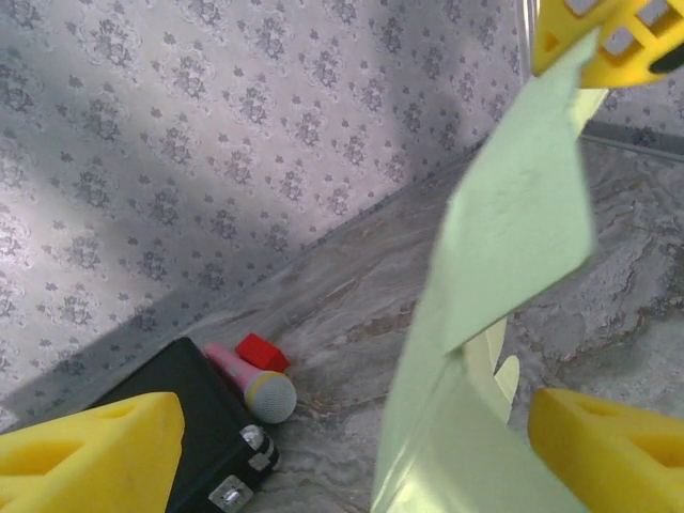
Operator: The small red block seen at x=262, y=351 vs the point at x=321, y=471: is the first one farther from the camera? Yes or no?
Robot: yes
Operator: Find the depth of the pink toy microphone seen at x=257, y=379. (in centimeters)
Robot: The depth is 43.4 cm.
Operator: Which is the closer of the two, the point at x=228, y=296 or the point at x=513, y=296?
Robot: The point at x=513, y=296 is in front.
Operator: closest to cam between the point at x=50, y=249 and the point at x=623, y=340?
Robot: The point at x=623, y=340 is closer to the camera.
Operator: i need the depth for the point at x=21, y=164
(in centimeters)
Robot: Around 47.8 cm.
